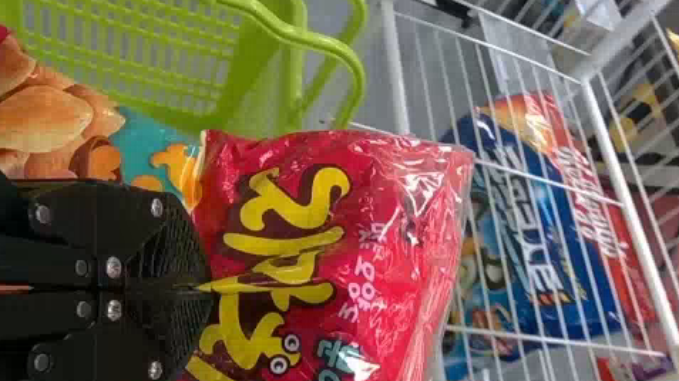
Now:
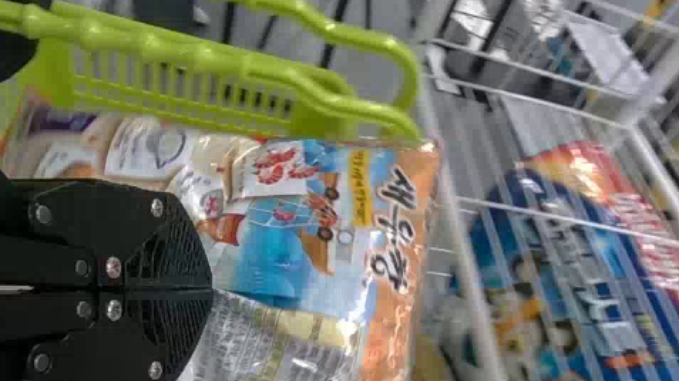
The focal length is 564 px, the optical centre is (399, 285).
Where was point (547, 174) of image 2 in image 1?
[500, 121]
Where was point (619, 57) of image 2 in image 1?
out of view
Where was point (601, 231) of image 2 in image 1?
[540, 182]
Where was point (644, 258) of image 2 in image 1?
[574, 209]
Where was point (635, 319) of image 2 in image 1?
[558, 263]
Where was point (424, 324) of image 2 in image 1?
hidden
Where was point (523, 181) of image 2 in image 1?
[477, 124]
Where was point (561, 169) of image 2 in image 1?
[514, 118]
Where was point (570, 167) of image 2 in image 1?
[522, 116]
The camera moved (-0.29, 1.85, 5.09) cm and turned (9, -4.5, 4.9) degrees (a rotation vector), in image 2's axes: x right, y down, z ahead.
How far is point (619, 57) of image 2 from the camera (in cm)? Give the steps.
Match in image 1: out of view, so can't triangulate
Estimated depth ≈ 208.4 cm
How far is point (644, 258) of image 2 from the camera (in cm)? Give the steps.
Match in image 1: (574, 209)
Lens distortion: small
Without the rotation = (574, 209) rotated by (-9, 4.5, -4.9) degrees = (618, 280)
Disparity in x = 618 - 644 = -26 px
Pixels from centre = 618 - 399 = 219 px
Depth = (focal length × move right - pixels from centre × move ahead) / disparity = (564 × (-0.29) - 219 × 5.09) / (-26) = (-163.56 - 1114.71) / (-26) = -1278.27 / (-26) = 49.2 cm
